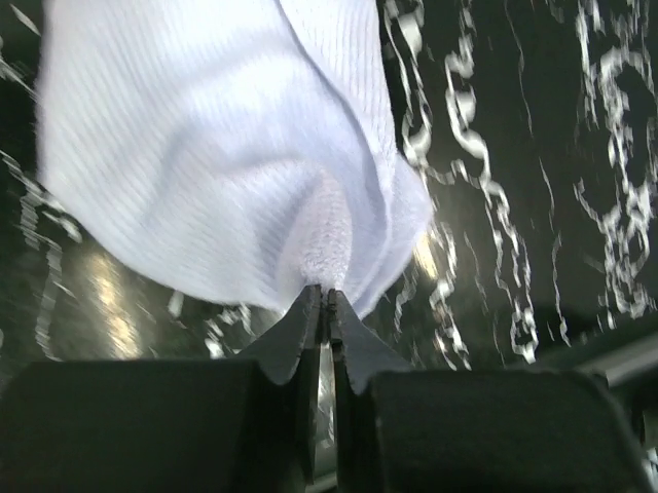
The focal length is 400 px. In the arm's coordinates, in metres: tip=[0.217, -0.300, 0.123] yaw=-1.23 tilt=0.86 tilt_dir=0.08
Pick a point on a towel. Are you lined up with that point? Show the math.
Towel: at (216, 134)
Spot straight below the gripper: (325, 302)
Error right in the image ≈ -0.038 m
Error up in the image ≈ 0.079 m
Image right, in the arm's axes = (cos(yaw), sin(yaw)) = (cos(-1.23), sin(-1.23)) = (0.334, -0.942)
Image up, in the arm's axes = (-sin(yaw), cos(yaw)) = (0.942, 0.334)
Move = error right × image right + error up × image up = -0.038 × (0.334, -0.942) + 0.079 × (0.942, 0.334) = (0.062, 0.062) m
New position = tip + move = (0.217, -0.300) + (0.062, 0.062) = (0.279, -0.238) m
Distance to move = √(0.062² + 0.062²) = 0.088 m
Lined up (within 0.02 m)? 0.088 ≥ 0.02, so no
